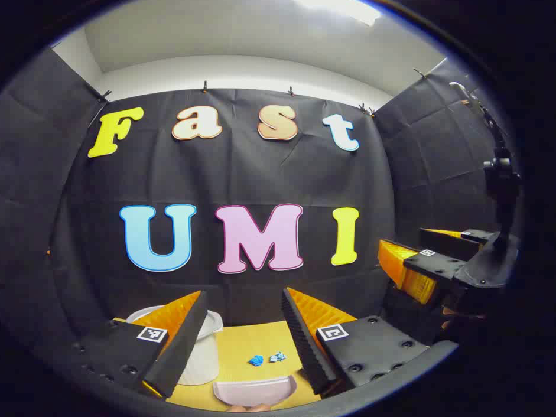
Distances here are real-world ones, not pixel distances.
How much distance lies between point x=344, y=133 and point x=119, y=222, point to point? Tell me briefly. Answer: About 123.4 centimetres apart.
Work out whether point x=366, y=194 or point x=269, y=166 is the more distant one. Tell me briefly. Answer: It's point x=366, y=194.
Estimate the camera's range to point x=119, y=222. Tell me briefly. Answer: Its depth is about 57.0 centimetres.
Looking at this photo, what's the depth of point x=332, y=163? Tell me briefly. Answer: Its depth is about 88.4 centimetres.
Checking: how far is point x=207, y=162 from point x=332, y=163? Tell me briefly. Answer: My estimate is 58.4 centimetres.
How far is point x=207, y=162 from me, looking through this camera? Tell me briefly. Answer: Its depth is about 71.3 centimetres.
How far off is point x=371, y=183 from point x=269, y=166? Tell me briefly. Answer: About 58.0 centimetres.
